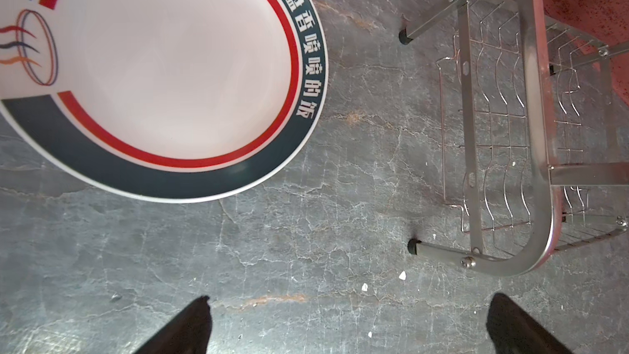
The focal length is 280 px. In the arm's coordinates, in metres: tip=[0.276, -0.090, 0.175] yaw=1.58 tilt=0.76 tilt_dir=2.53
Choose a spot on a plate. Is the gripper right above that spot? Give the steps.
Plate: pixel (146, 37)
Going straight down, the gripper lands at: (257, 237)
Offset right in the image ≈ -0.083 m
Offset up in the image ≈ 0.134 m
Image right, in the arm's axes = (cos(yaw), sin(yaw)) = (cos(1.58), sin(1.58)) = (-0.009, 1.000)
Image up, in the arm's axes = (-sin(yaw), cos(yaw)) = (-1.000, -0.009)
Move = offset right × image right + offset up × image up = -0.083 × (-0.009, 1.000) + 0.134 × (-1.000, -0.009) = (-0.133, -0.084) m
New position = tip + move = (0.276, -0.090) + (-0.133, -0.084) = (0.143, -0.174) m
Length of the move = √((-0.133)² + (-0.084)²) = 0.157 m
Lined up (within 0.02 m)? 0.157 ≥ 0.02, so no
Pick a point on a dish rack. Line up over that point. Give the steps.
Dish rack: pixel (537, 209)
Going straight down, the gripper lands at: (257, 237)
Offset right in the image ≈ 0.157 m
Offset up in the image ≈ 0.026 m
Image right, in the arm's axes = (cos(yaw), sin(yaw)) = (cos(1.58), sin(1.58)) = (-0.009, 1.000)
Image up, in the arm's axes = (-sin(yaw), cos(yaw)) = (-1.000, -0.009)
Move = offset right × image right + offset up × image up = 0.157 × (-0.009, 1.000) + 0.026 × (-1.000, -0.009) = (-0.027, 0.157) m
New position = tip + move = (0.276, -0.090) + (-0.027, 0.157) = (0.249, 0.067) m
Length of the move = √((-0.027)² + 0.157²) = 0.159 m
Lined up to begin with (within 0.02 m)? 0.159 ≥ 0.02, so no
